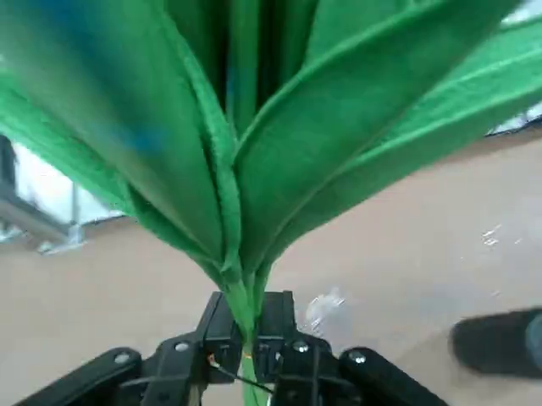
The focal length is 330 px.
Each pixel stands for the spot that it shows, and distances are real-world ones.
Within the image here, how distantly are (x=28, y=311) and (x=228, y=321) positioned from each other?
0.677 m

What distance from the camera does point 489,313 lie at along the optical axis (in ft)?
2.028

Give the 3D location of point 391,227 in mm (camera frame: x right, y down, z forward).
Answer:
(248, 43, 688)

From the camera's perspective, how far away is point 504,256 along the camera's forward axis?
0.665 metres

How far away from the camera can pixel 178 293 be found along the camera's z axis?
625 mm

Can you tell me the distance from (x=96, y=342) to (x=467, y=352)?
2.106 ft

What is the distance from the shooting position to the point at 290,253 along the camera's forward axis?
66.1 centimetres

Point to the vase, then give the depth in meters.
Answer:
(498, 340), 0.460 meters

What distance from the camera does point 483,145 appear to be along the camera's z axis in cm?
77.6

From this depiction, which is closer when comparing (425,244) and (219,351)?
(219,351)

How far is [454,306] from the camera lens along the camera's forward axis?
623 millimetres

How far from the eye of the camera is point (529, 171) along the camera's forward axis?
0.748m

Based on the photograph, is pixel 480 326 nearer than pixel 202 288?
Yes

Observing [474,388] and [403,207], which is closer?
[474,388]

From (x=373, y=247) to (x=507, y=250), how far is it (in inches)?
11.02

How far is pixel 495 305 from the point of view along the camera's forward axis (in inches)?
24.57

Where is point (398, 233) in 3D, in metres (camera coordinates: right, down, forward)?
(0.260, 0.057, 0.682)

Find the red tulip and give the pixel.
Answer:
(253, 151)

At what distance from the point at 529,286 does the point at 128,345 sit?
0.775 metres
